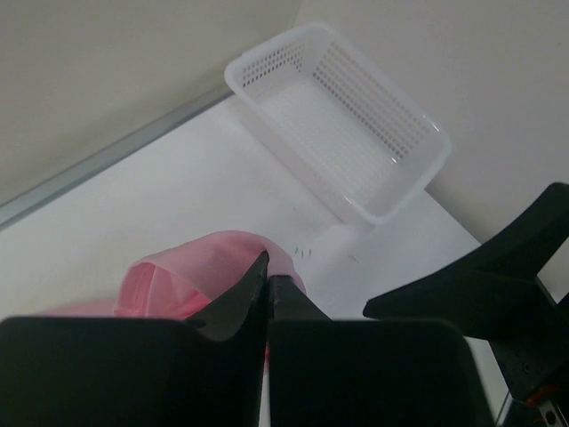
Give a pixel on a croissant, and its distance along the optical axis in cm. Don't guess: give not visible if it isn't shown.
not visible
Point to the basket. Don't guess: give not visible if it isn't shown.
(356, 134)
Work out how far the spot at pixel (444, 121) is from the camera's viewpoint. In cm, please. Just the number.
62.0
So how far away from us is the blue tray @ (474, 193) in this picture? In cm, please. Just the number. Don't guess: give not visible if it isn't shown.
not visible
